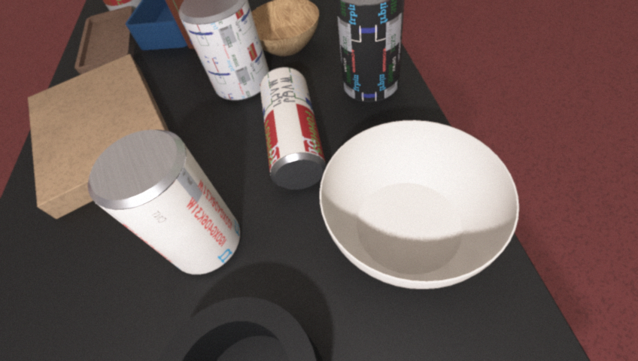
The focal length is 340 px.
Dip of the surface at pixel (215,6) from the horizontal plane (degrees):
0
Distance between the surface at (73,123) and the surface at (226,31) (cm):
22
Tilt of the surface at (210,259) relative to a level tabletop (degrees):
90
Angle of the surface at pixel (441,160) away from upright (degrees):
28
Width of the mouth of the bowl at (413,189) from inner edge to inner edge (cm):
14
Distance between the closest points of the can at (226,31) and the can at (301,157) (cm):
3
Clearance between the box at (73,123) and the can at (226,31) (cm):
7
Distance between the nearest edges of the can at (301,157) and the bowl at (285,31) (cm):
7
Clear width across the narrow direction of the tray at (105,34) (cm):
7
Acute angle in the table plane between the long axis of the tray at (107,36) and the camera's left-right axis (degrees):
74
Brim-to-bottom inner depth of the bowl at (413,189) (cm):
6
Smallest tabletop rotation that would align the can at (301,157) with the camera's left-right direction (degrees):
80
